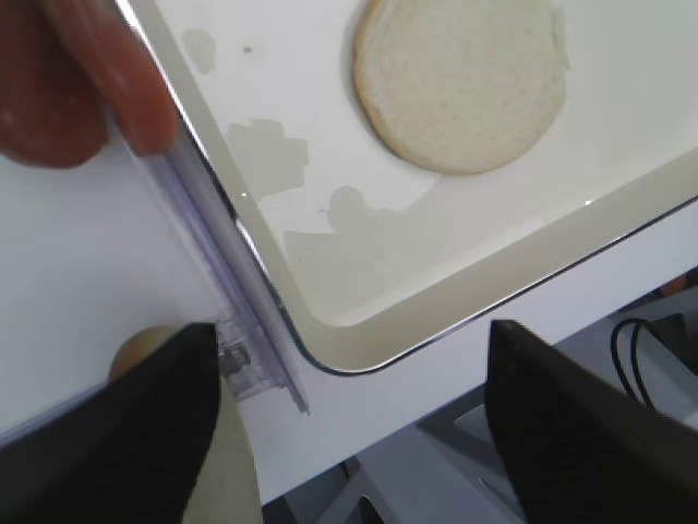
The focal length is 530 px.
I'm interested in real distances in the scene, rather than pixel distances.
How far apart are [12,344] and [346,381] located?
13.9 cm

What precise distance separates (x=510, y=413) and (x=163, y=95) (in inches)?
4.44

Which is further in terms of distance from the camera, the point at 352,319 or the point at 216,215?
the point at 352,319

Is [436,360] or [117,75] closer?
[117,75]

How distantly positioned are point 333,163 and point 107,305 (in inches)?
4.14

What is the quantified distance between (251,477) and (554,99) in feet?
0.638

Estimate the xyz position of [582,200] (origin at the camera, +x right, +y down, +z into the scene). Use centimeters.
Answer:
(11.4, -1.8, 26.4)

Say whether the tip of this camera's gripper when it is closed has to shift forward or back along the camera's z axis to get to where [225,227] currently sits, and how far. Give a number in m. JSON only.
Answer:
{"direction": "forward", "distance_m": 0.091}

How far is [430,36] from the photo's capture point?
201 mm

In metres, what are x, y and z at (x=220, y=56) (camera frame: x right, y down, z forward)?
(-0.047, -0.065, 0.193)

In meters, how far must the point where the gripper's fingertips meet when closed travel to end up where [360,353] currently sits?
0.115

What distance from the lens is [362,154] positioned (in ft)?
0.726

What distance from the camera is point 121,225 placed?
0.203 meters

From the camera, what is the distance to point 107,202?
19.9 centimetres

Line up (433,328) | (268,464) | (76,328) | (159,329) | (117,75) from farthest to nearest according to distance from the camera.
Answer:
1. (268,464)
2. (433,328)
3. (76,328)
4. (159,329)
5. (117,75)

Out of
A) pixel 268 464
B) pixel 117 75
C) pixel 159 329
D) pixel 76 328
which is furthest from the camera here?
pixel 268 464

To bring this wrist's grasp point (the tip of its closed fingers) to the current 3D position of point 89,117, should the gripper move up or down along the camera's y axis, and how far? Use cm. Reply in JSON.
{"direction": "up", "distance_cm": 6.3}

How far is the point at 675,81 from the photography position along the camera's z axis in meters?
0.259

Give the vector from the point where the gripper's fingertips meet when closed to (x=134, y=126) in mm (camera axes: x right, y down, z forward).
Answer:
(-58, -57, 22)

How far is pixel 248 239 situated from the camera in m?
0.192

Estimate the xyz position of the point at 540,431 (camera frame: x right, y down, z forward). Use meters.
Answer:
(0.033, 0.034, 0.093)

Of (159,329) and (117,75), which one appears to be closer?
(117,75)

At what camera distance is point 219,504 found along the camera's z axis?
167 millimetres

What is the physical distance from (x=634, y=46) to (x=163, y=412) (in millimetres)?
252

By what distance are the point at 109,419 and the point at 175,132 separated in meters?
0.092

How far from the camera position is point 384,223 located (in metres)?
0.235

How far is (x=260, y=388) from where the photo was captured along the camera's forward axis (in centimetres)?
24.1
